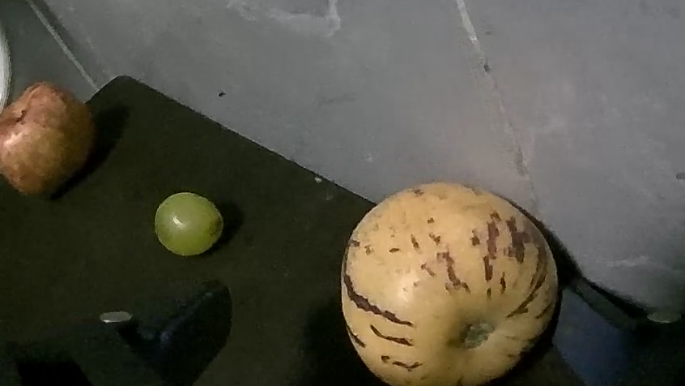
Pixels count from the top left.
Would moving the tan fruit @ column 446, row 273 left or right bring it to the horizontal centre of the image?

left

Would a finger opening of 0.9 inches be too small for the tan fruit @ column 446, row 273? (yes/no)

yes

